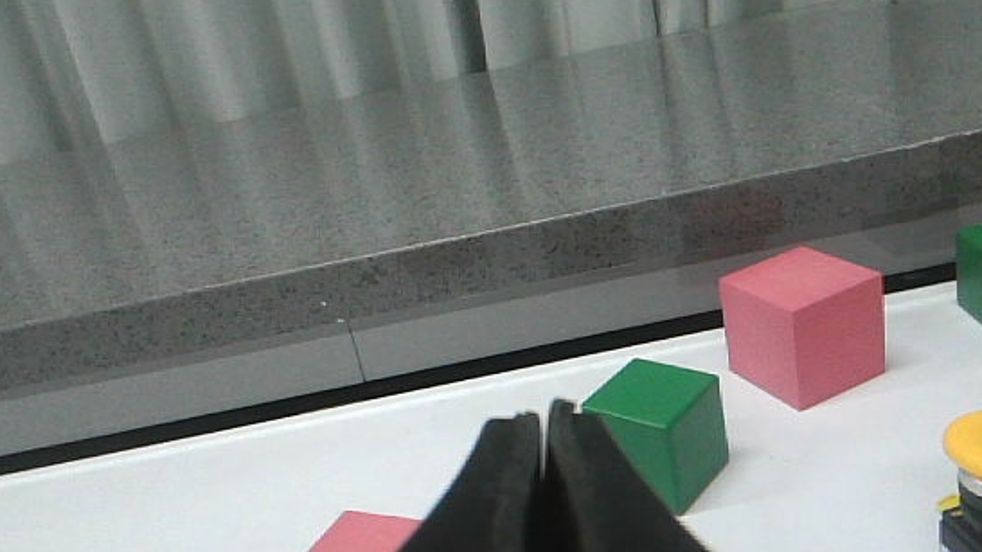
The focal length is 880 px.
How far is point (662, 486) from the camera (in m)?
0.401
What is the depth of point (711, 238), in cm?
53.0
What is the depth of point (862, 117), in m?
0.583
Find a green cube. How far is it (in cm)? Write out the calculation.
Pixel: (660, 409)
Edges: (625, 367), (718, 472)
Size in pixels = sqrt((718 - 625)^2 + (472 - 367)^2) = 140 px
Real size: about 6.5 cm
Depth = focal length * real size / size in pixels = 880 * 6.5 / 140 = 40.9 cm
